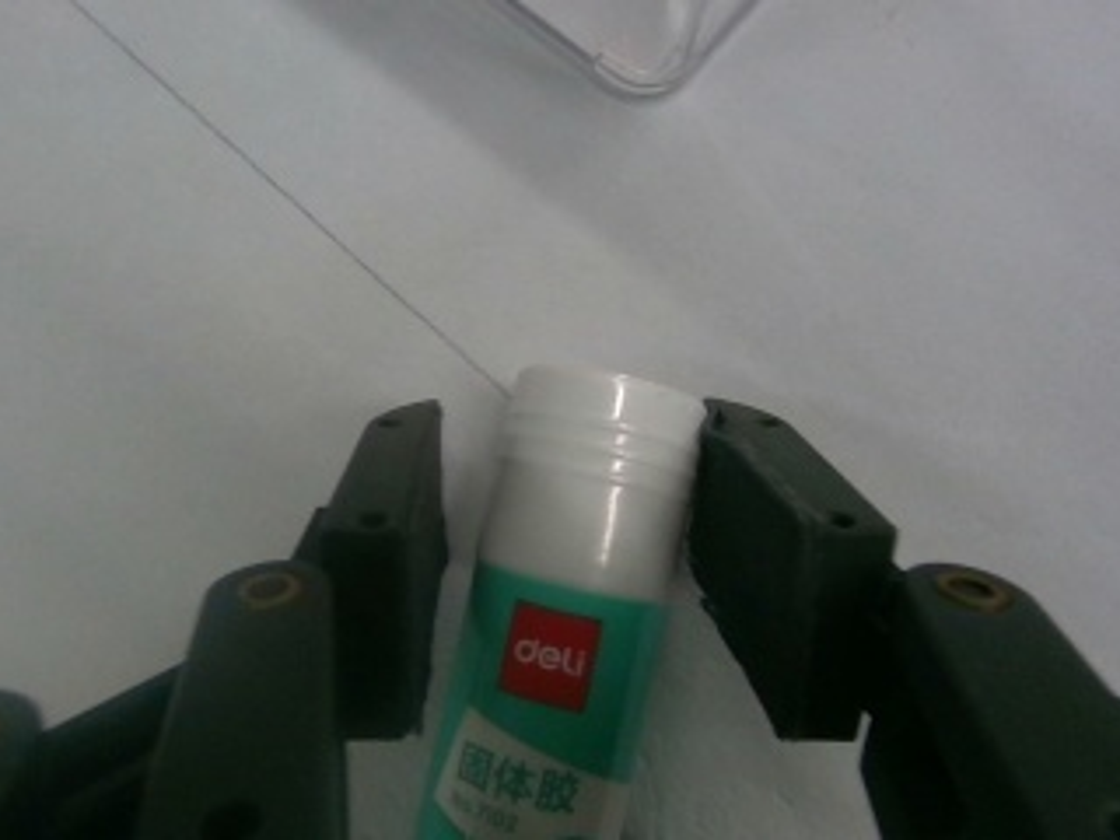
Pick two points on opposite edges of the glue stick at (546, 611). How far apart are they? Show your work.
Physical size ≈ 2.3 cm
Endpoints: (470, 596), (658, 635)
Size in pixels = √((658 - 470)² + (635 - 596)²) = 192 px
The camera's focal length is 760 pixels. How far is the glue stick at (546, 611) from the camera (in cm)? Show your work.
Distance = focal length · physical size / size in pixels = 760 · 2.3 / 192 = 9.1 cm
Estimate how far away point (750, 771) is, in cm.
10.8
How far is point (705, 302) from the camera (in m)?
0.117
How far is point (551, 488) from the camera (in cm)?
9.1
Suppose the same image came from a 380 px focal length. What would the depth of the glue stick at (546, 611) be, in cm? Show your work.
Distance = focal length · physical size / size in pixels = 380 · 2.3 / 192 = 4.6 cm
